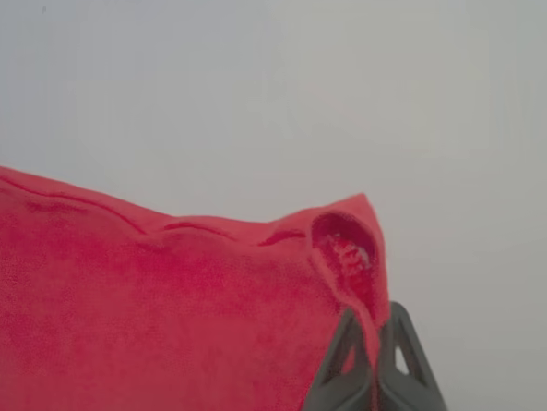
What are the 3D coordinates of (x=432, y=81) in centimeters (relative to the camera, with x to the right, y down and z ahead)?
(12.8, -10.1, 36.0)

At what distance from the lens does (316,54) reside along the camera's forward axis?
392 millimetres

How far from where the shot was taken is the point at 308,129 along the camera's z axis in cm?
43.4

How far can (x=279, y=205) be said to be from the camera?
1.613 ft

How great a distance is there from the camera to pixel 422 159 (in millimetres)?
398

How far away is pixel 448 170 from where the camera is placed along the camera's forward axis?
1.288ft

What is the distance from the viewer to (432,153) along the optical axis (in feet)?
1.29

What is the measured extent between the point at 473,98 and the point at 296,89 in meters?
0.15

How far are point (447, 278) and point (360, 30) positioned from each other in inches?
9.97

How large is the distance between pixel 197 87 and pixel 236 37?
67mm

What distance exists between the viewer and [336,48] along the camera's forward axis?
38.2 cm

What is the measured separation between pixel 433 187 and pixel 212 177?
0.23 metres

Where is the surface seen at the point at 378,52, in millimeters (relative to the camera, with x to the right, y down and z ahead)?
(85, -124, 368)

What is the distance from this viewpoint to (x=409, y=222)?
43.8 cm

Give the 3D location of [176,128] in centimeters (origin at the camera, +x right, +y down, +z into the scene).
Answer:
(-9.4, -7.6, 49.6)

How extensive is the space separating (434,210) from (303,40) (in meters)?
0.19

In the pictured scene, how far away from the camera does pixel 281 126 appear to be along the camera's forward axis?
44.5cm

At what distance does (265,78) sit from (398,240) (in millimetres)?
201
